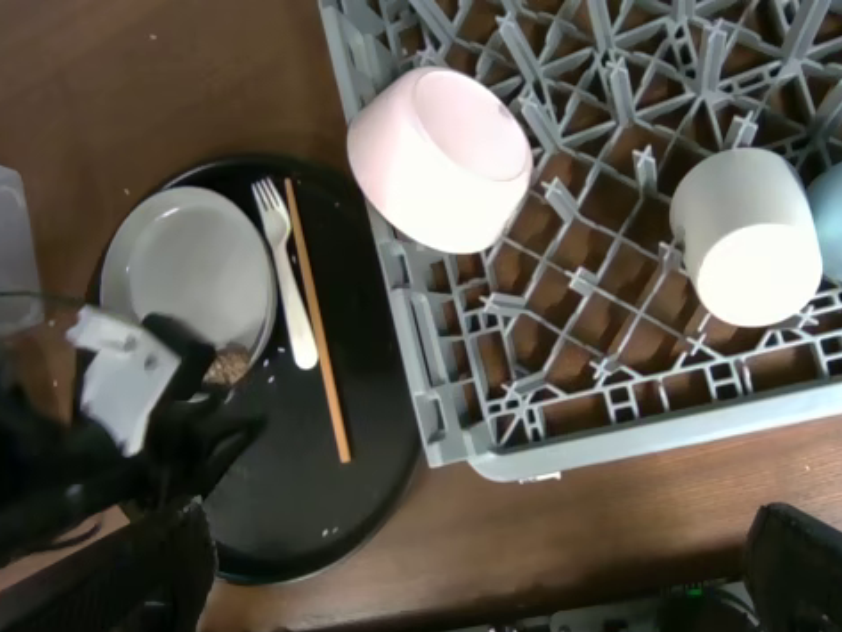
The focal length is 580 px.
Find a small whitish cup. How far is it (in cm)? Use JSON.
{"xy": [741, 210], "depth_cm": 28.0}
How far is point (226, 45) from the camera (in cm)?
52.0
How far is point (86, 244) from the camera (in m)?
0.568
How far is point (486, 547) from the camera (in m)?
0.438
